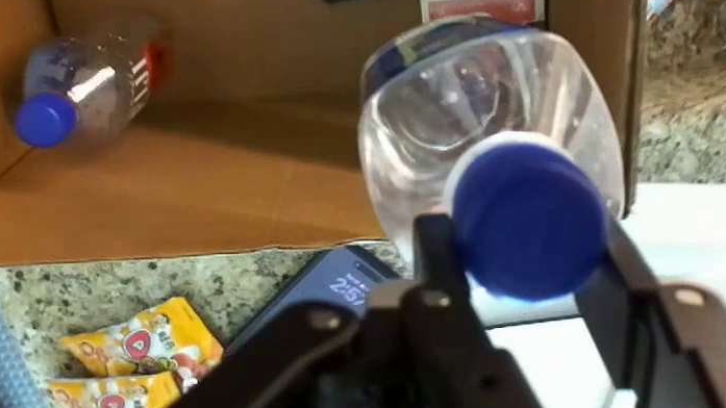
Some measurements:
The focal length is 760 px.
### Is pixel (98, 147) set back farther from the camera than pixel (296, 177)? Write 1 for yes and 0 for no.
1

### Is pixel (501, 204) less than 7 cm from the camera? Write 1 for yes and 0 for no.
0

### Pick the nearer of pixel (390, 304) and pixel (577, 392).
pixel (390, 304)

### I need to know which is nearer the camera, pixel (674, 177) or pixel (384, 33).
pixel (674, 177)

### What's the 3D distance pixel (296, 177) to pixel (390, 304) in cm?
33.8

